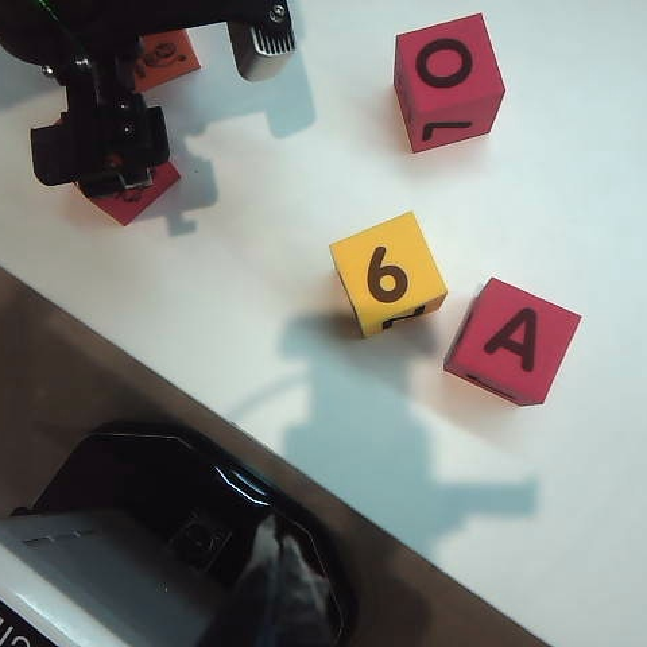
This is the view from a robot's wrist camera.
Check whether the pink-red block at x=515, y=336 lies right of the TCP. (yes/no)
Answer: yes
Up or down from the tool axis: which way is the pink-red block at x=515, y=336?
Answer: down
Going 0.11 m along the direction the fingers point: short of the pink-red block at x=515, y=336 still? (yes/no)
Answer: yes
